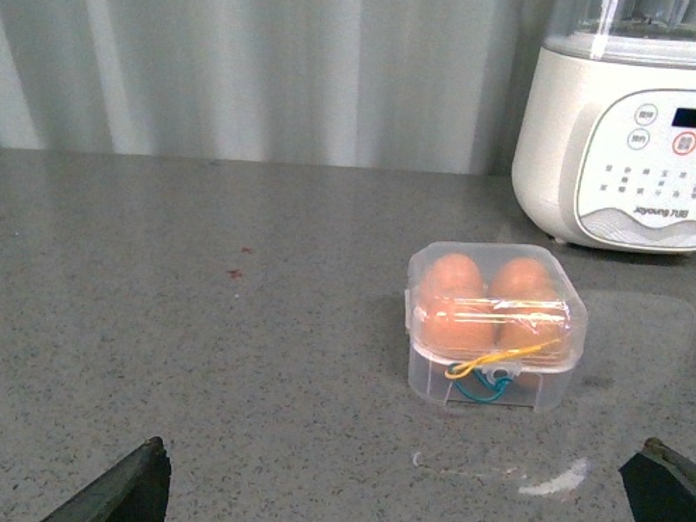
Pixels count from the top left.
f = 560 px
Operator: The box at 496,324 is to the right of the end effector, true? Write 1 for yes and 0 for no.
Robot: 1
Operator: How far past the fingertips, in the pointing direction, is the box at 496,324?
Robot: Approx. 195 mm.
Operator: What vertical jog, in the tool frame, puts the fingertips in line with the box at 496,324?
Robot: Down 78 mm.
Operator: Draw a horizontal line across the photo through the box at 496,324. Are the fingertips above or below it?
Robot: Below.
